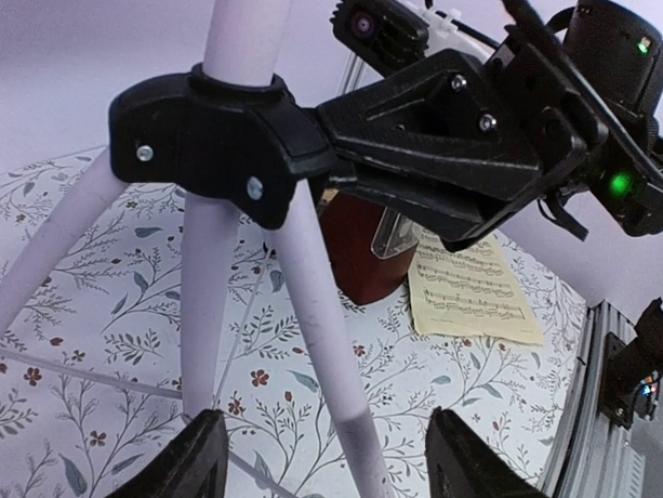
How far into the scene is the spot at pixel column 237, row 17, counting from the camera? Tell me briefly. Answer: I'd estimate 0.072m.
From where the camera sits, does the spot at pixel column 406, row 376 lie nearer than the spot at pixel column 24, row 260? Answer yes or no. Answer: No
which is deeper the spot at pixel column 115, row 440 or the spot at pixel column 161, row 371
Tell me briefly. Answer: Probably the spot at pixel column 161, row 371.
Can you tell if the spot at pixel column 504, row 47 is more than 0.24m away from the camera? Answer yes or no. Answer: No
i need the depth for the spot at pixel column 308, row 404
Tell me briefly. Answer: Around 0.295m.
